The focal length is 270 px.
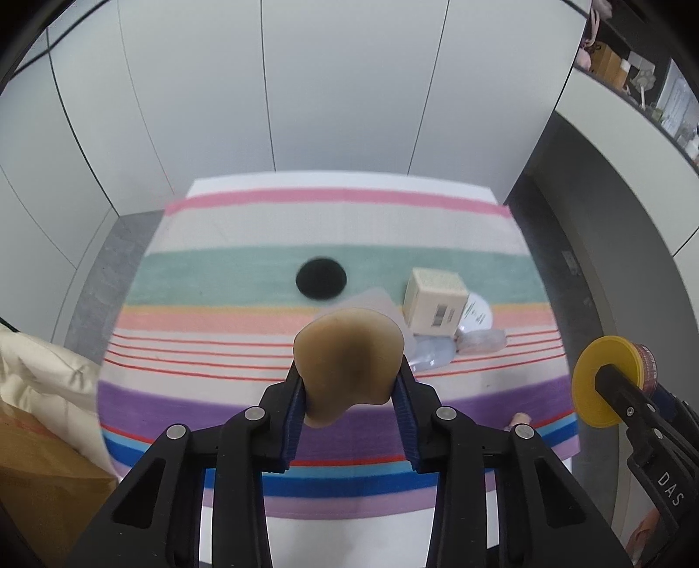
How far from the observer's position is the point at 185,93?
53.6cm

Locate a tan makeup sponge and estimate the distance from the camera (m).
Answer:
(347, 363), 0.099 m

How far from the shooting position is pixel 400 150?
0.778m

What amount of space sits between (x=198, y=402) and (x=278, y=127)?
0.796 meters

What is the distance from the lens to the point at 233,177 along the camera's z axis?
0.391 meters

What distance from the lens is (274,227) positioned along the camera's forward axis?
339 millimetres

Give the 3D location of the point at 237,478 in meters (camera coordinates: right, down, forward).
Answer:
(-0.027, 0.044, 0.050)

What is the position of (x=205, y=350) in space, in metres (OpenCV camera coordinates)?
(-0.151, 0.057, 0.253)

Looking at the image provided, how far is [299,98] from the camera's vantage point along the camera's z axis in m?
0.616

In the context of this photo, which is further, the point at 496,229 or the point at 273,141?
the point at 273,141

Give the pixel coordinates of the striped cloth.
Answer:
(219,393)

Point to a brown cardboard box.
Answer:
(44, 481)

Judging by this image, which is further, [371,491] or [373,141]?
[373,141]

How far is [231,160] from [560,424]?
1088 millimetres

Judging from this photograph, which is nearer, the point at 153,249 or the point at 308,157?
the point at 153,249

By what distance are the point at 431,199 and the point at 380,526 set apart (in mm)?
435

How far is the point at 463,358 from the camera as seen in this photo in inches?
10.62

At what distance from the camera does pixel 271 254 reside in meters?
0.317

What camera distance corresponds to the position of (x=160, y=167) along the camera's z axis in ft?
2.516

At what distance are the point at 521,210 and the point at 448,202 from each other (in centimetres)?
107.4
